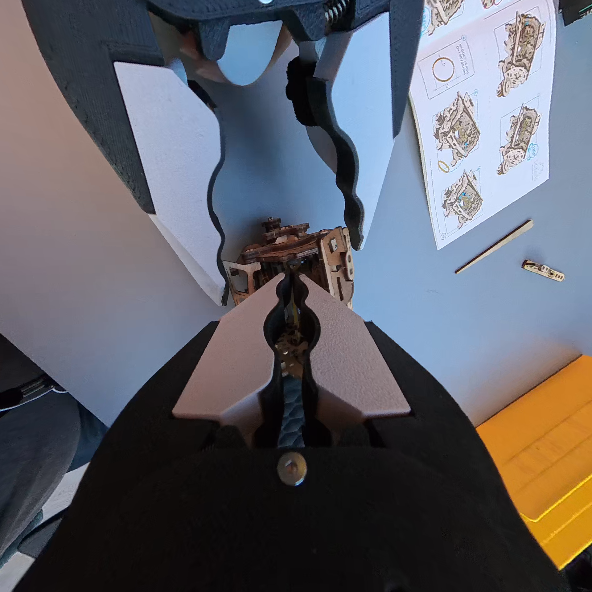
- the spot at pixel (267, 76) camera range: 15.4 cm
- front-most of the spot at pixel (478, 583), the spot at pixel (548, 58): the spot at pixel (478, 583)
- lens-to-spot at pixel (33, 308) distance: 15.3 cm
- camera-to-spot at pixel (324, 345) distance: 8.5 cm
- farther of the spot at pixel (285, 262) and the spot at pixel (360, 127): the spot at pixel (285, 262)
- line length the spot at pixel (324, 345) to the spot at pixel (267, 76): 17.1 cm
